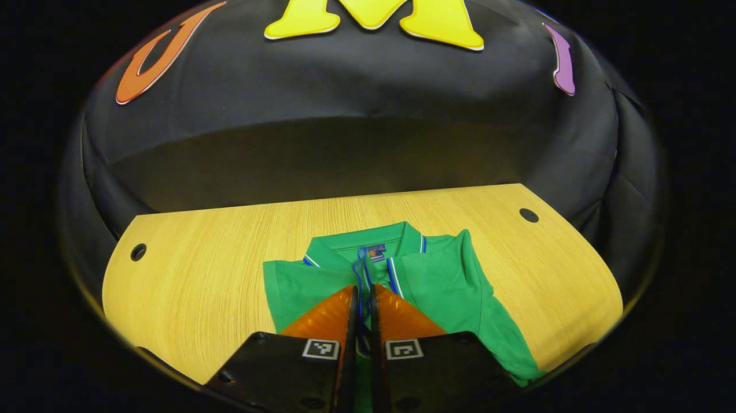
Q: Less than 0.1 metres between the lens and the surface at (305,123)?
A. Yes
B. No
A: B.
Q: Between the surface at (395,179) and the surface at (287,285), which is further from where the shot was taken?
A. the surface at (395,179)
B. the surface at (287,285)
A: A.
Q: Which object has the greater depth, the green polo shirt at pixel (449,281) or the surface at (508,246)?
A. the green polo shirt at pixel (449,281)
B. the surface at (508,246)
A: B.
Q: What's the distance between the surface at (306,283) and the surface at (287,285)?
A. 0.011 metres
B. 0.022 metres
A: B.
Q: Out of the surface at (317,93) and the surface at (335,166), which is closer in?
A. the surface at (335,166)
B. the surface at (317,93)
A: B.
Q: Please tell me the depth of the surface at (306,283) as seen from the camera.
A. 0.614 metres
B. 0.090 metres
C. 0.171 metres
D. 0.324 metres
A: C.
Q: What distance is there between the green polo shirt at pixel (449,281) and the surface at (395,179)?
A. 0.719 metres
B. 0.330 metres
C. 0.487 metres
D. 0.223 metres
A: D.
